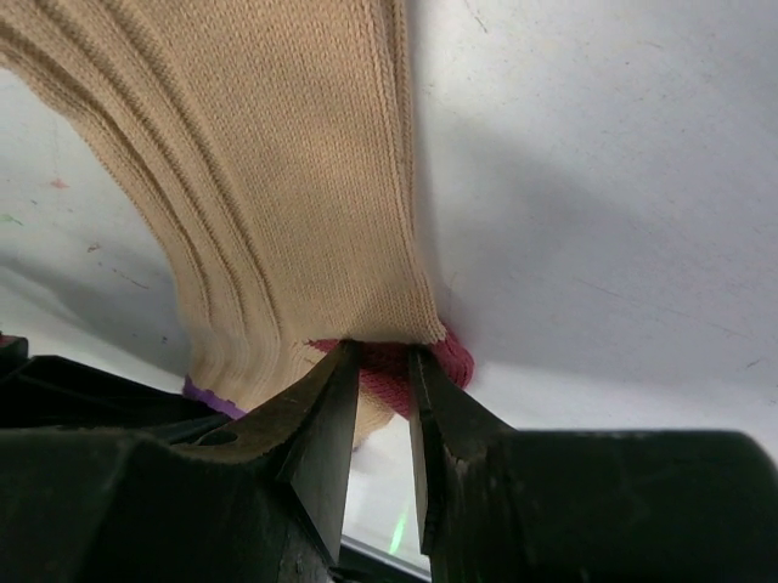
side offset the sock near [249, 120] = 3 cm left
measured depth of the sock near [249, 120] = 10 cm
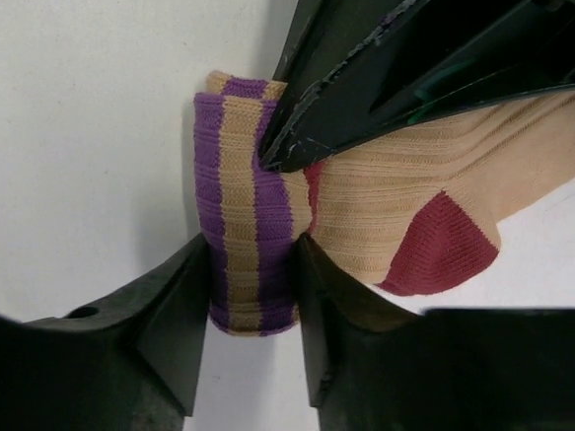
side offset the tan knit sock near [411, 203] = 6 cm right
measured depth of the tan knit sock near [411, 203] = 16 cm
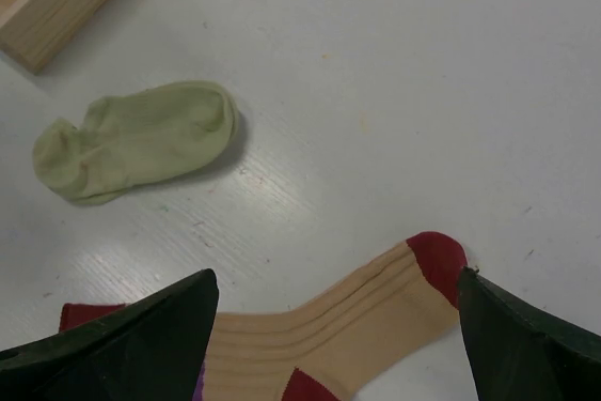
side offset the pale green sock near [151, 136] = 16 cm left
measured depth of the pale green sock near [151, 136] = 33 cm
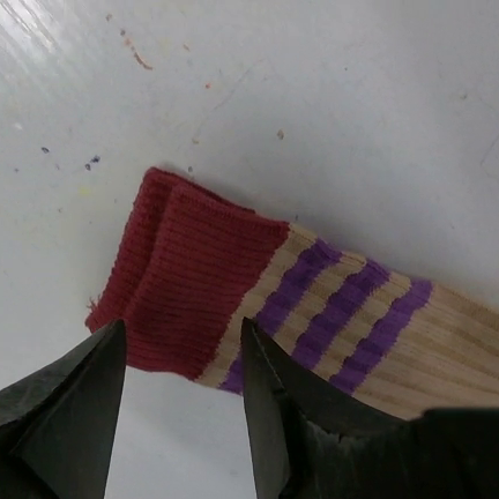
side offset the striped sock near [408, 345] = 9 cm right
measured depth of the striped sock near [408, 345] = 17 cm
